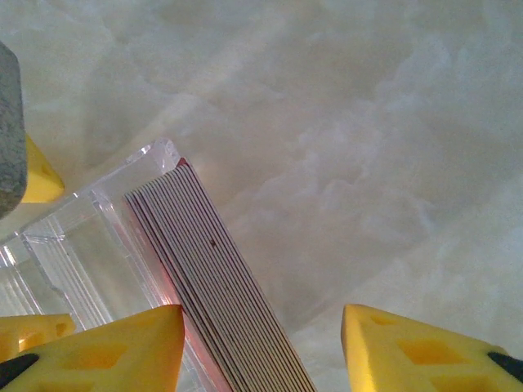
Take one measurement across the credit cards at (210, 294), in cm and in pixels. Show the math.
Physical size ≈ 2.0 cm
Endpoints: (184, 310), (250, 273)
Size in pixels = √((250 − 184)² + (310 − 273)²) = 76 px
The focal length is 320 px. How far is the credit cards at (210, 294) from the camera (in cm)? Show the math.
Distance = focal length × physical size ÷ size in pixels = 320 × 2.0 ÷ 76 = 8.4 cm
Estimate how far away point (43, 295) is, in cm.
16.8
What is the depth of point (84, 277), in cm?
16.8
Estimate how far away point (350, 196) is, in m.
0.164
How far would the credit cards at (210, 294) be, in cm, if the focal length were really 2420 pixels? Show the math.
Distance = focal length × physical size ÷ size in pixels = 2420 × 2.0 ÷ 76 = 63.7 cm
